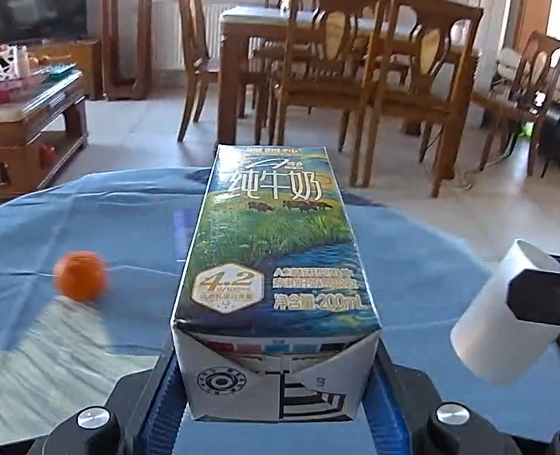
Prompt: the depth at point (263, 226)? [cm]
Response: 12.3 centimetres.

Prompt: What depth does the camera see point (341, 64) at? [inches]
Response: 75.7 inches.

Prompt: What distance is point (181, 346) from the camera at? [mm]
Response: 96 millimetres.

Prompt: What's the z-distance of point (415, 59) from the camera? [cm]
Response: 186.3 centimetres.

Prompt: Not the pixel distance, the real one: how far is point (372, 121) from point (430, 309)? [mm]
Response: 1883 millimetres.

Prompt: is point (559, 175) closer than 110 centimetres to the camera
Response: No.

